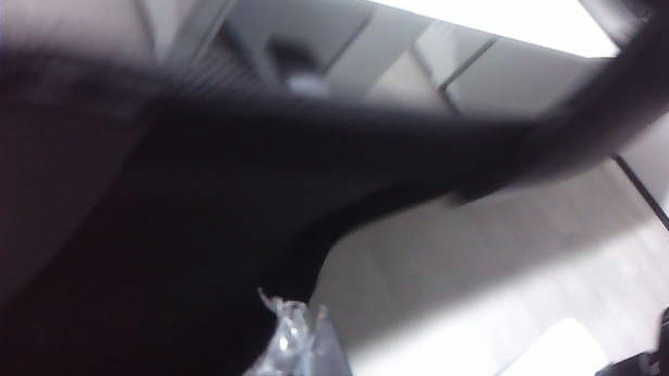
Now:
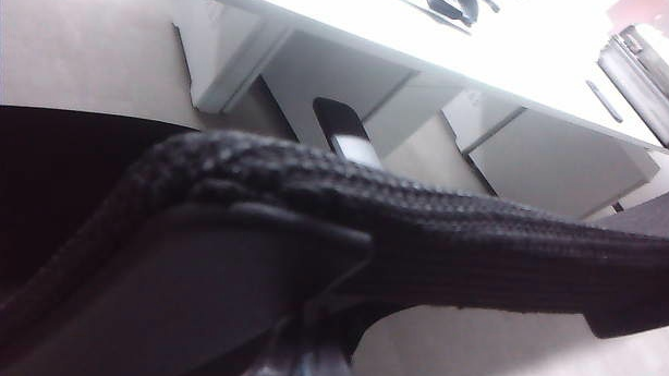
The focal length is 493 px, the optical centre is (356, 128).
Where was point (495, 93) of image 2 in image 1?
[450, 22]
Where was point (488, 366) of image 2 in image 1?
[471, 284]
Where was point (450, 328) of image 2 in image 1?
[433, 253]
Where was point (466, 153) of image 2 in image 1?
[443, 88]
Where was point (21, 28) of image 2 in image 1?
out of view
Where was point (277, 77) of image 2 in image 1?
[243, 25]
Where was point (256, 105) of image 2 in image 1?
[225, 55]
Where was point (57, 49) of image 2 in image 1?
[12, 13]
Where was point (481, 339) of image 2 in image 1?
[463, 260]
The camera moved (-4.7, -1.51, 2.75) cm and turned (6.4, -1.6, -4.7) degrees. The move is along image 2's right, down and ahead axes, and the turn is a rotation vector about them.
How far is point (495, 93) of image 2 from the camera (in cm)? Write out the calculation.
In image 1: (450, 22)
Lens distortion: small
With the camera's turn undone = (450, 22) rotated by (-6.4, 1.6, 4.7) degrees = (469, 86)
Disparity in x = 469 − 495 = -26 px
Pixels from centre = 469 − 356 = 113 px
Depth = (focal length × move right − pixels from centre × move ahead) / disparity = (493 × (-4.7) − 113 × 2.75) / (-26) = (-2317.1 − 310.75) / (-26) = -2627.85 / (-26) = 101.1 cm
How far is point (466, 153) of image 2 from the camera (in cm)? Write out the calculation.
In image 1: (443, 88)
Lens distortion: small
With the camera's turn undone = (443, 88) rotated by (-6.4, 1.6, 4.7) degrees = (458, 151)
Disparity in x = 458 − 466 = -8 px, too small to triangulate
Estimated depth ≈ 302.7 cm
